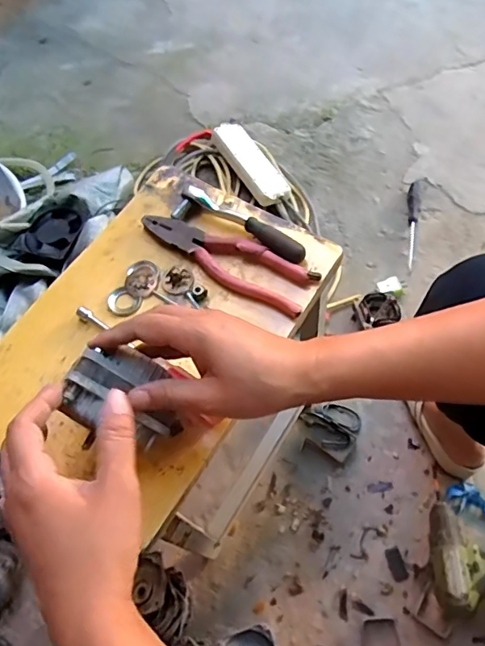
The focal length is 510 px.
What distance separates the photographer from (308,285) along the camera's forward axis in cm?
49.0

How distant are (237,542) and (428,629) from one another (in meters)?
0.293

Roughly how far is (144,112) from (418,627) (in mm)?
1202

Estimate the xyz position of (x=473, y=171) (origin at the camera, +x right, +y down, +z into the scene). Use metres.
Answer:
(0.502, -0.330, 1.082)

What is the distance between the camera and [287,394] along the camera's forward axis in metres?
0.338

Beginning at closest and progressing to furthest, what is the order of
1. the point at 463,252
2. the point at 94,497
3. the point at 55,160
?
the point at 94,497 → the point at 463,252 → the point at 55,160

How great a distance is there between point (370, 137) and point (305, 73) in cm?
31.9

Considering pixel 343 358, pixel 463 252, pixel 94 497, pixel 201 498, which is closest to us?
pixel 94 497

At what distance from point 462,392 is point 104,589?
259 millimetres

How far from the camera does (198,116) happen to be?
1281 millimetres

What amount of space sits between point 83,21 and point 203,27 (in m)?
0.364

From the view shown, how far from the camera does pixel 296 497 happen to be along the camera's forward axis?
82.4cm

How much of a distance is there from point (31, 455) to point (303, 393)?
0.563 ft

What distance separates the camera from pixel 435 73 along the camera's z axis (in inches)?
49.64

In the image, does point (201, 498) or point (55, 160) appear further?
point (55, 160)

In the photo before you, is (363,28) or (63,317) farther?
(363,28)

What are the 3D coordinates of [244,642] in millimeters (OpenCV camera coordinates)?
(3, 448, 739)

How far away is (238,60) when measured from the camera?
4.422ft

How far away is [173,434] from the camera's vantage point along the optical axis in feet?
1.427

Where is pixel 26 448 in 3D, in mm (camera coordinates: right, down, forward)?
(-130, 75, 313)

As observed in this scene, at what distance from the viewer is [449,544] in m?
0.729

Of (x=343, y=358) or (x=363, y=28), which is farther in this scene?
(x=363, y=28)

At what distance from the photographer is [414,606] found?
0.743m
